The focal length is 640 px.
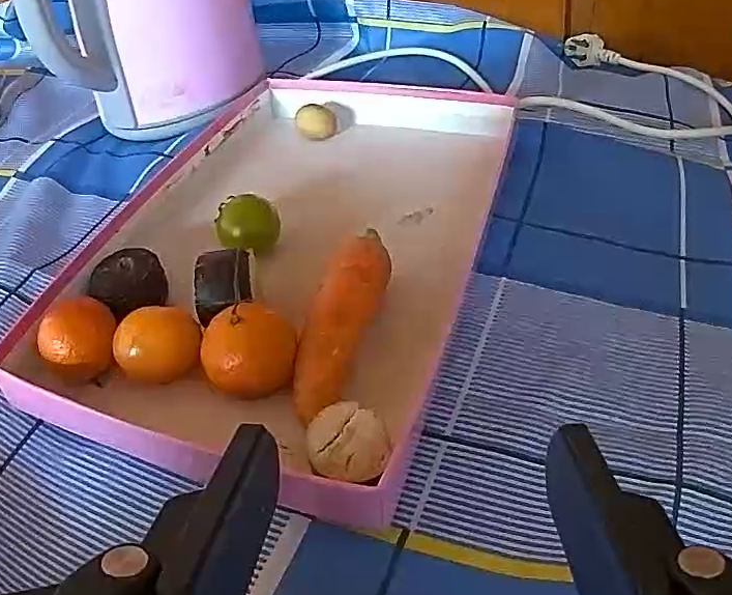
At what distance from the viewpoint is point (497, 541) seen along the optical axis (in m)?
0.209

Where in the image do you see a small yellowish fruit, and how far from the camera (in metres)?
(315, 122), 0.416 metres

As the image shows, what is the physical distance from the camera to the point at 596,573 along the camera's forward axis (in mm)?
79

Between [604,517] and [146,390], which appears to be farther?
[146,390]

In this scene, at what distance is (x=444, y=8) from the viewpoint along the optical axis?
0.535 m

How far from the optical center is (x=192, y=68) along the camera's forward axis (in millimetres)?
428

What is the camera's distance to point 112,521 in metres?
0.219

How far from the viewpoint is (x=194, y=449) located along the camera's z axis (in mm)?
211

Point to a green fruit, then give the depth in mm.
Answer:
(247, 223), 318 mm

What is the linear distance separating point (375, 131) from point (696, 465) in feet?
0.991

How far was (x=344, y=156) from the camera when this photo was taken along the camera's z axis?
0.406 meters

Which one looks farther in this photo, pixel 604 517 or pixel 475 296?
pixel 475 296

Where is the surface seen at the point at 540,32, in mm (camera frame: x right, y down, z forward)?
(155, -237, 522)

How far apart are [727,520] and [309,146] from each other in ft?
1.098

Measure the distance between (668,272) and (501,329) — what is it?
0.105m

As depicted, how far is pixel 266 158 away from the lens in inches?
16.23

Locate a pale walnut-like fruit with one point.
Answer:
(348, 443)

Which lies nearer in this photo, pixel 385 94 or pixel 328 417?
pixel 328 417

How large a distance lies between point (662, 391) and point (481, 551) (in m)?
0.111

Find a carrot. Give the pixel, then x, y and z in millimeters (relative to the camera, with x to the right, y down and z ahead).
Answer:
(343, 316), at (-9, 8, 261)

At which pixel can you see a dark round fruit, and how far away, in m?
(127,279), 0.293 m

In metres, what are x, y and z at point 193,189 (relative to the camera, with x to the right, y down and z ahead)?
(-0.107, -0.065, 0.378)

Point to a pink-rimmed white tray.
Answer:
[455,268]
